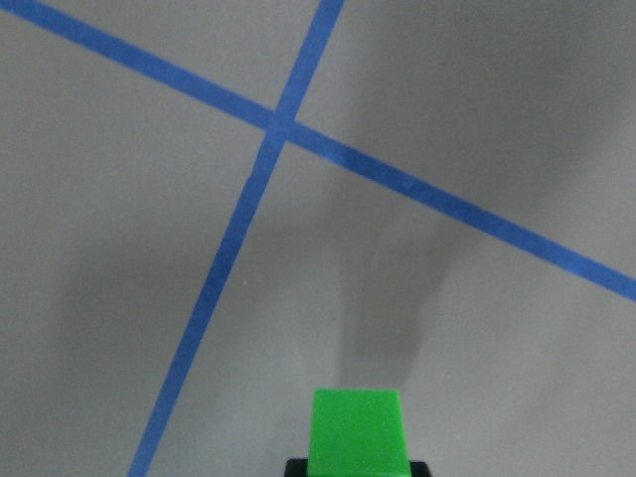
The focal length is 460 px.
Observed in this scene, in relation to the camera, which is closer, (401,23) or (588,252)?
(401,23)

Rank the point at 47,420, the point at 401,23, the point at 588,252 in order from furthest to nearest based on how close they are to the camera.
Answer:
the point at 47,420 > the point at 588,252 > the point at 401,23

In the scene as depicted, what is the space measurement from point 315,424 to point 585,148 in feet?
0.593

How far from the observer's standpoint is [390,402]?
17.1cm

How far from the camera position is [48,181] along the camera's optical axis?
0.231 meters

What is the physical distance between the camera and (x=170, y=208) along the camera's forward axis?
23.5cm

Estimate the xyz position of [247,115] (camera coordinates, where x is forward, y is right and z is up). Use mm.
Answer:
(224, -35, 59)

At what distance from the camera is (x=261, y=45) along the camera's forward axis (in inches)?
8.48

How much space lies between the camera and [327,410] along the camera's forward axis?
169mm

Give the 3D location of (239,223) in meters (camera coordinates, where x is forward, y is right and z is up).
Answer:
(0.236, -0.041, 0.007)

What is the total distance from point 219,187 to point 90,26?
9.4 cm

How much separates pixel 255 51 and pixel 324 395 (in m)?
0.157

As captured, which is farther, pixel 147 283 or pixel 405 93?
pixel 147 283

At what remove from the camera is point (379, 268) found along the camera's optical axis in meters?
0.240

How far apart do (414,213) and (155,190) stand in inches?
5.19

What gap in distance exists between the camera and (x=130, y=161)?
0.229 meters

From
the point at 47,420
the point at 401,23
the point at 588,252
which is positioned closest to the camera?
the point at 401,23

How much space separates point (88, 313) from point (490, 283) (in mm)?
214

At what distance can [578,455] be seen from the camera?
0.260 meters

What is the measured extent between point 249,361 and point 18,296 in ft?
0.422

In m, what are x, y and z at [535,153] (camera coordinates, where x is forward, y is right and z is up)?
(0.224, 0.105, 0.041)

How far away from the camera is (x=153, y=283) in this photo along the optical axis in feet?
0.799

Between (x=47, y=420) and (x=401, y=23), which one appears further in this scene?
(x=47, y=420)
